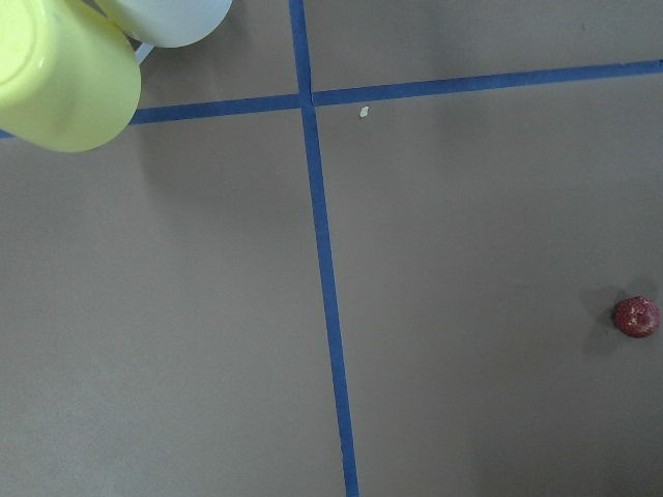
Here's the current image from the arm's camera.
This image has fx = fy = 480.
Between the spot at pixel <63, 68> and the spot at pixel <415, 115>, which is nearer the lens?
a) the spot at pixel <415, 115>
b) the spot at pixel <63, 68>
b

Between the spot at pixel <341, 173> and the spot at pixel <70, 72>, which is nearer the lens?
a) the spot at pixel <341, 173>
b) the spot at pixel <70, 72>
b

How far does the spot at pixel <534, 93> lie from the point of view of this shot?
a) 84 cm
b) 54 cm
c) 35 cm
c

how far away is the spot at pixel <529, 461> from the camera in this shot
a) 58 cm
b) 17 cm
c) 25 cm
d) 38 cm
d

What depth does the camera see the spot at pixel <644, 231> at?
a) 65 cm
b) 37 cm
b

